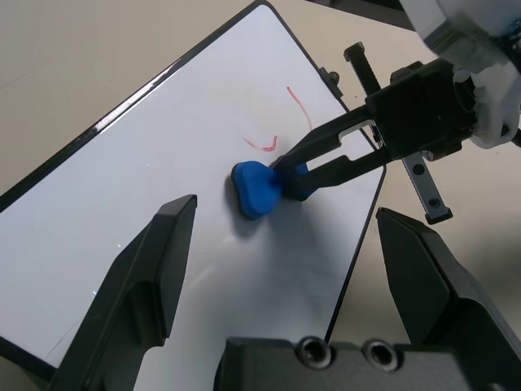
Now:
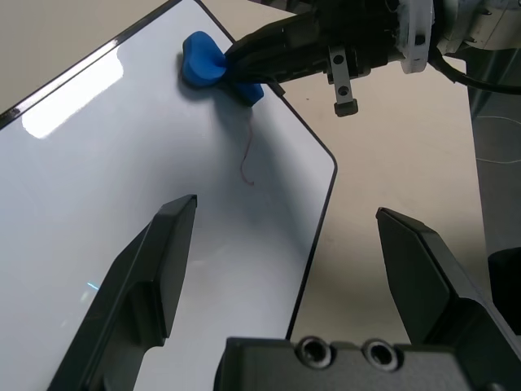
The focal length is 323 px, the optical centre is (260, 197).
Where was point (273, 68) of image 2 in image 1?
moved
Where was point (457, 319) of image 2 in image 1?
on the gripper
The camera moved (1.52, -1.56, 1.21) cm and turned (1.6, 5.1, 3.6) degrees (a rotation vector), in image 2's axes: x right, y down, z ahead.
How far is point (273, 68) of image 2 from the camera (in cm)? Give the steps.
Match in image 1: it moved, so can't triangulate
Depth ≈ 24.8 cm
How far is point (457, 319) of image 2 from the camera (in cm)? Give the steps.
Match in image 1: it moves with the camera, so can't triangulate
Depth ≈ 8.0 cm
